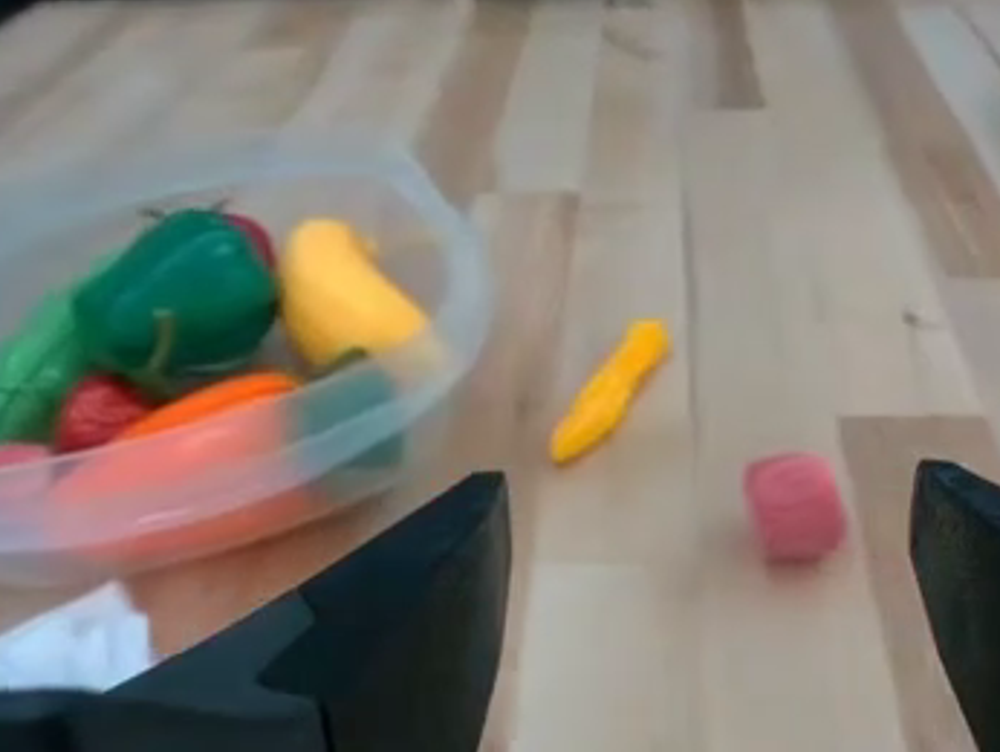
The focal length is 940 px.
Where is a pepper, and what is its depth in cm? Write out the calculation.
Pixel: (177, 308)
Edge pixels: (109, 369), (252, 247)
Size in the image = √((252 − 109)² + (369 − 247)²) = 188 px
Physical size ≈ 5.4 cm
Depth = focal length × physical size / size in the image = 940 × 5.4 / 188 = 27.0 cm
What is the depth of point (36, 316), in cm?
29.2
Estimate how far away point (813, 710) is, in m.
0.219
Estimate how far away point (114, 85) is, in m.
0.539
